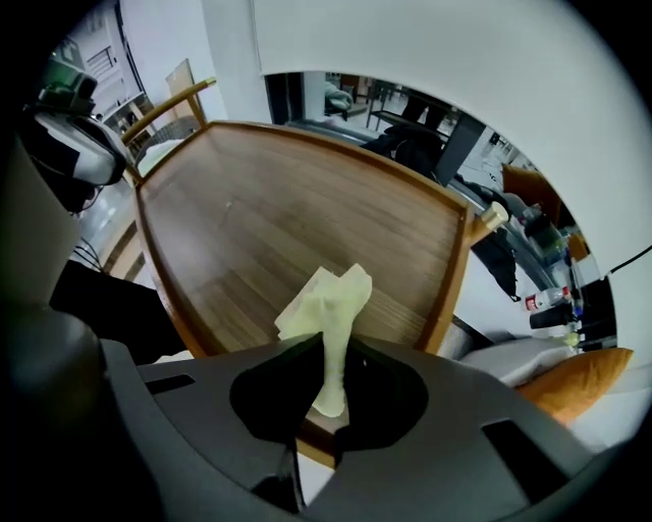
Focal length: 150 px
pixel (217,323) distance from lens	11.3 cm
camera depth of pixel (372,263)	13.5 cm
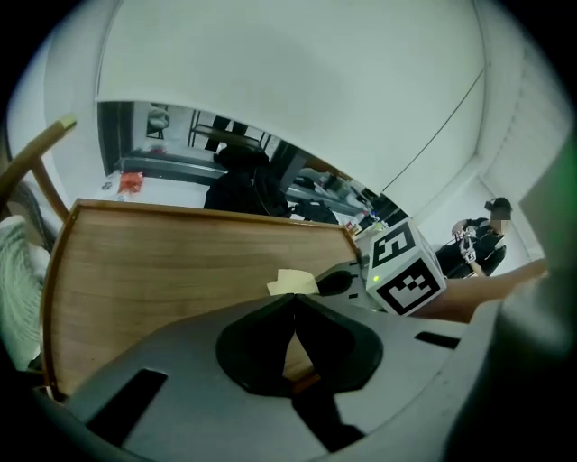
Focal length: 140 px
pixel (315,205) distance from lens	91.8 cm
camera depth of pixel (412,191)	117.9 cm
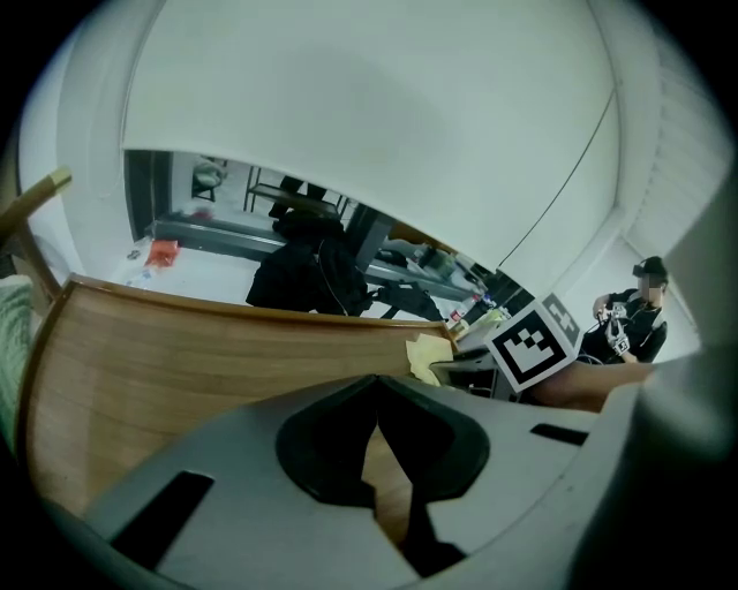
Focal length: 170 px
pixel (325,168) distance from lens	38.7 cm
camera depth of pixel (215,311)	15.6 cm
